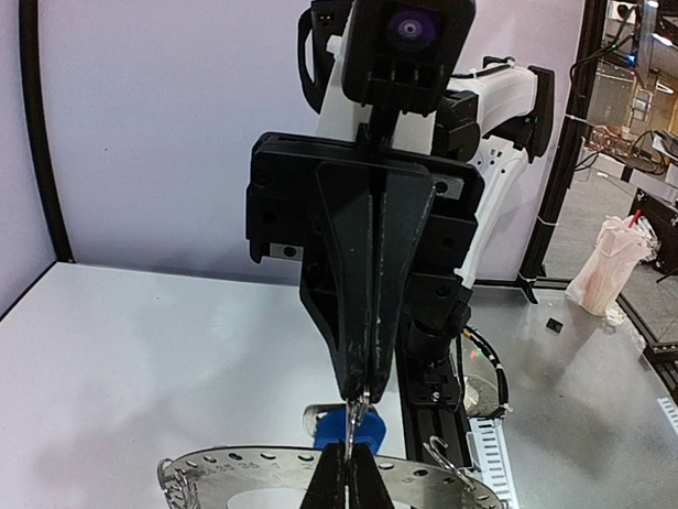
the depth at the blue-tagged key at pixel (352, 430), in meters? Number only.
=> 0.10
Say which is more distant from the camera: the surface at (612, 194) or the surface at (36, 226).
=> surface at (612, 194)
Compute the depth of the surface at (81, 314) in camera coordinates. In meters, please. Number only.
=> 0.54
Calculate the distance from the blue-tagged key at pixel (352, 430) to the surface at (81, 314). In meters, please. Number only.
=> 0.63
